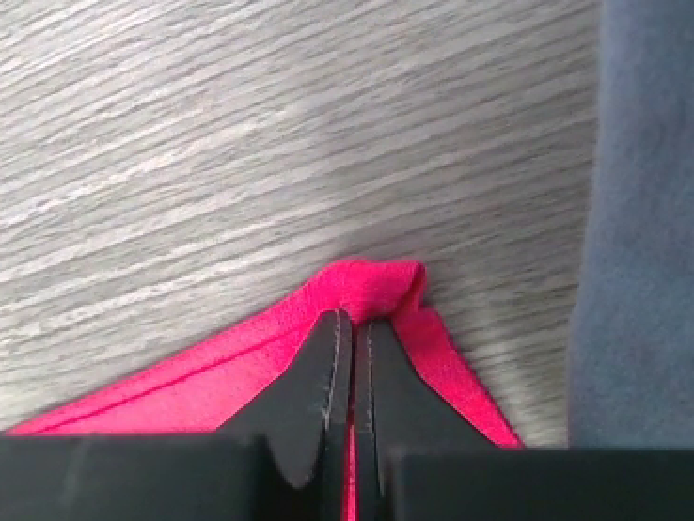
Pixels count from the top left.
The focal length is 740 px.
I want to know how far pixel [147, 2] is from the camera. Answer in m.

0.15 m

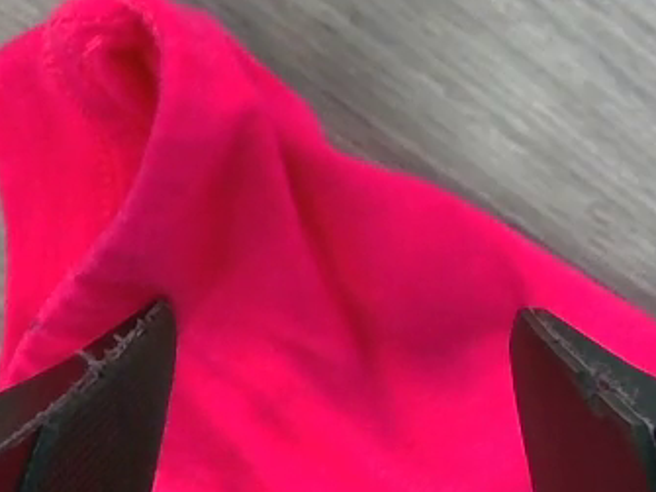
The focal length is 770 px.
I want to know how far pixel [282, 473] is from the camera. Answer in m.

0.17 m

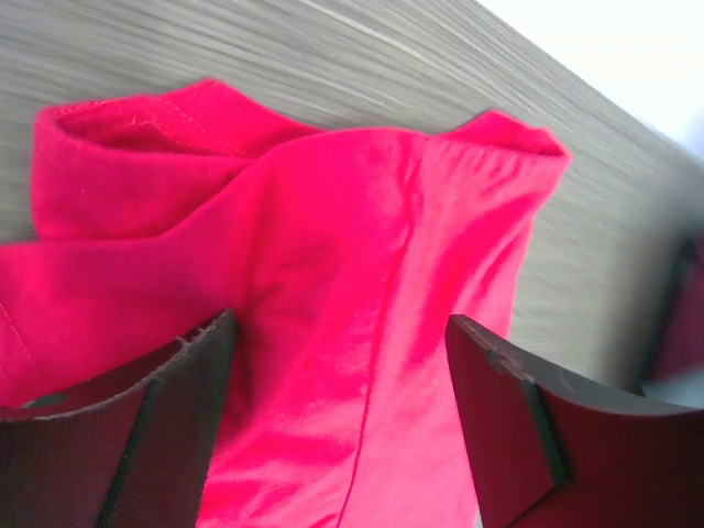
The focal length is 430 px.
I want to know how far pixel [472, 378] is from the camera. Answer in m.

0.12 m

